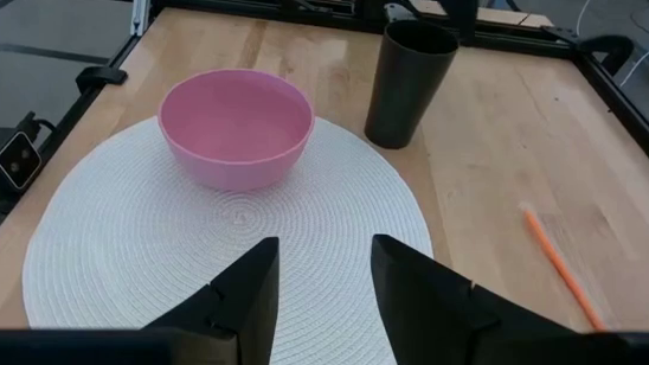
Turn this photo upside down. Is the gripper then to the right or left of the stick at pixel (558,264)?
(A) right
(B) left
A
Would shifting the gripper to the left, as the camera sees it, shrink its sideways misalignment with the stick at pixel (558,264)?
(A) no
(B) yes
A
